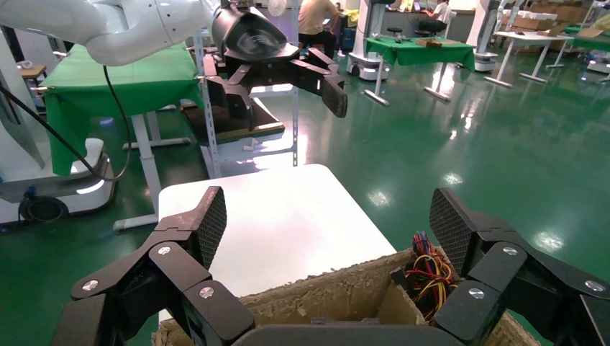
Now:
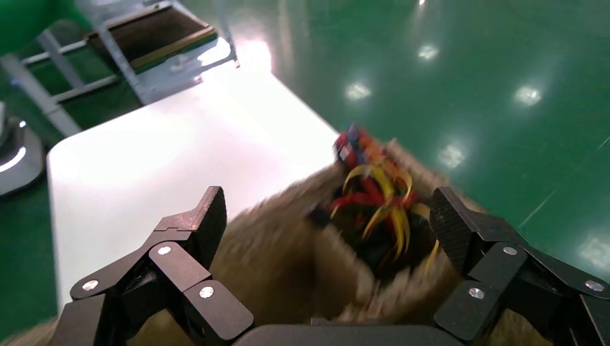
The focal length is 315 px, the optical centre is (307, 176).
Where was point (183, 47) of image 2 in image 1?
[256, 133]
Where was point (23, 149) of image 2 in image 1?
[103, 180]
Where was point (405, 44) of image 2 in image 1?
[435, 170]
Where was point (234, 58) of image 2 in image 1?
[294, 151]
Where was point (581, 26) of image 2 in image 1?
[593, 192]
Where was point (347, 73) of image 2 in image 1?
[378, 180]
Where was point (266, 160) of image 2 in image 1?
[325, 240]
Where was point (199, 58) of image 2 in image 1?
[266, 144]
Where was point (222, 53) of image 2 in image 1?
[284, 145]
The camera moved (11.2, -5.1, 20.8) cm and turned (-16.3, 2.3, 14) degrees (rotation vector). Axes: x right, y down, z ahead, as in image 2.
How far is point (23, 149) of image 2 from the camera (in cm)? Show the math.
Same point in image 1: (103, 180)
Lens distortion: small
Corrected for the turn = (103, 180) rotated by (16.3, -2.3, -14) degrees = (78, 142)
Shift in x = 78 - 23 = 55 px
Pixels from centre = 78 - 307 = -229 px
Depth = (focal length * move right - pixels from centre * move ahead) / shift = (315 * 11.2 - (-229) * 20.8) / 55 = (3528 - (-4763.2)) / 55 = 8291.2 / 55 = 150.7 cm
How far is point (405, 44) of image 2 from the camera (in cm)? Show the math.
Same point in image 1: (435, 170)
Lens distortion: small
Corrected for the turn = (435, 170) rotated by (16.3, -2.3, -14) degrees = (411, 47)
Shift in x = 411 - 405 = 6 px, too small to triangulate
Depth: about 225.2 cm
